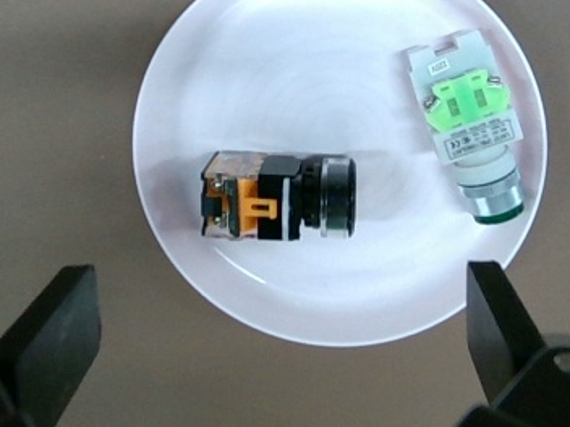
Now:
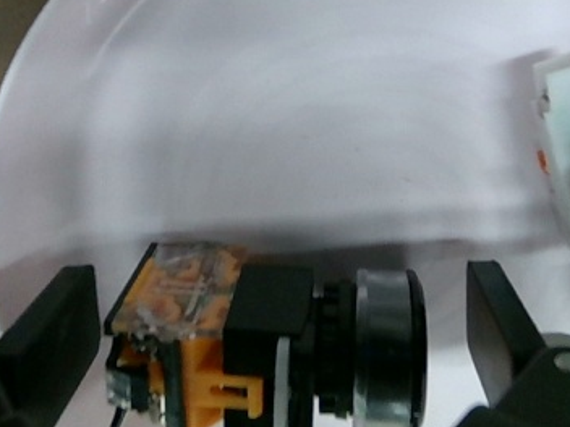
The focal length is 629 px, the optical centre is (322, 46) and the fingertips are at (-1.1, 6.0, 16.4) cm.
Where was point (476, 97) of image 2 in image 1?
[384, 71]
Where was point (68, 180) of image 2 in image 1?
[174, 122]
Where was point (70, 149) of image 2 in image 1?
[175, 108]
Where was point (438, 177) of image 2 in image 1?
[365, 114]
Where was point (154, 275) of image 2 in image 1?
[220, 161]
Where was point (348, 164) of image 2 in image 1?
[319, 108]
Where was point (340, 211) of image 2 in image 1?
[315, 134]
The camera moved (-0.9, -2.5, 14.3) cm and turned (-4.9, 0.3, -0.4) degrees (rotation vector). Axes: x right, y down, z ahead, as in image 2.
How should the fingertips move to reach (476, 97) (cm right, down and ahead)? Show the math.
Match in image 1: (384, 71)
Lens distortion: small
Without the rotation = (384, 71) rotated by (4.9, -0.3, 0.4) degrees = (381, 18)
Parallax in x = 381 - 476 = -95 px
Pixels from centre = 381 - 322 = 59 px
Depth = (focal length * move right - pixels from centre * move ahead) / parallax = (629 * (-0.9) - 59 * 14.3) / (-95) = (-566.1 - 843.7) / (-95) = -1409.8 / (-95) = 14.8 cm
Right of the camera = (x - centre x) * depth / focal length = (476 - 322) * 14.8 / 629 = 3.6 cm
Down from the camera = (y - centre y) * depth / focal length = (97 - 46) * 14.8 / 629 = 1.2 cm
Offset = (right, down, depth) - fingertips = (3.6, 1.2, 14.8) - (-1.1, 6.0, 16.4) = (4.7, -4.8, -1.6) cm
If I closed now, would that point be between the fingertips? no
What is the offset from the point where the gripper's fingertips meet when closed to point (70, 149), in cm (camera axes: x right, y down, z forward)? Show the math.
Match in image 1: (175, 108)
Lens distortion: small
Without the rotation = (175, 108) rotated by (4.9, -0.3, 0.4) degrees = (172, 53)
Parallax in x = 172 - 70 = 102 px
Pixels from centre = 172 - 322 = -150 px
Depth = (focal length * move right - pixels from centre * move ahead) / parallax = (629 * (-0.9) - (-150) * 14.3) / 102 = (-566.1 - (-2145)) / 102 = 1578.9 / 102 = 15.5 cm
Right of the camera = (x - centre x) * depth / focal length = (70 - 322) * 15.5 / 629 = -6.2 cm
Down from the camera = (y - centre y) * depth / focal length = (149 - 46) * 15.5 / 629 = 2.5 cm
Offset = (right, down, depth) - fingertips = (-6.2, 2.5, 15.5) - (-1.1, 6.0, 16.4) = (-5.1, -3.5, -0.9) cm
If I closed now, would that point be between the fingertips? no
